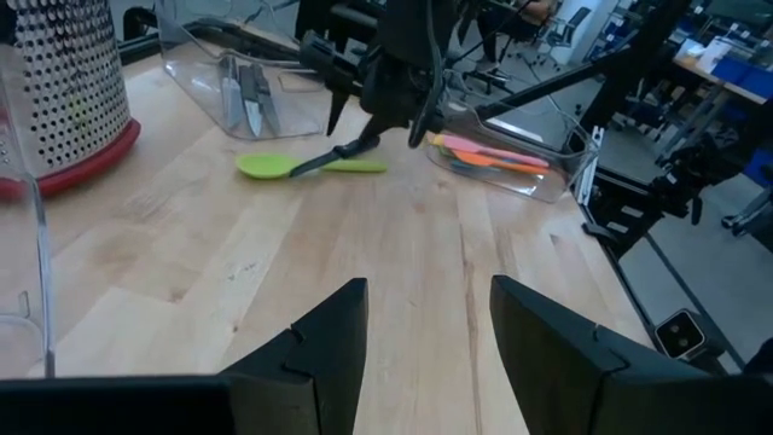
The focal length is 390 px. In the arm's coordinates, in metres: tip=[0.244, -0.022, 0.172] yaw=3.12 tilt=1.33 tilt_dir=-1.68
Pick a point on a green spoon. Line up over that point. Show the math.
Green spoon: pixel (267, 167)
Where the gripper would land: below the picture
Gap right in the picture ≈ -0.097 m
Gap up in the picture ≈ 0.312 m
Picture right, in the arm's axes = (cos(yaw), sin(yaw)) = (cos(3.12), sin(3.12)) = (-1.000, 0.022)
Picture up, in the arm's axes = (-sin(yaw), cos(yaw)) = (-0.022, -1.000)
Move = gap right × picture right + gap up × picture up = -0.097 × (-1.000, 0.022) + 0.312 × (-0.022, -1.000) = (0.090, -0.314) m
Target = tip + move = (0.244, -0.022) + (0.090, -0.314) = (0.334, -0.336) m
Length of the move = √(0.090² + (-0.314)²) = 0.327 m
Lined up to begin with (within 0.02 m)? 0.327 ≥ 0.02, so no
